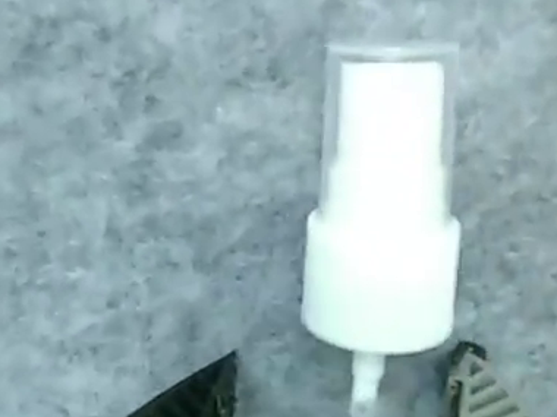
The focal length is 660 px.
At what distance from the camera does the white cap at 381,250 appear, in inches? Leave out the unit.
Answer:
3.6
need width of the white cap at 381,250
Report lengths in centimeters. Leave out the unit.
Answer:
1.8
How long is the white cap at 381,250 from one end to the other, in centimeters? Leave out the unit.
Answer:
4.4
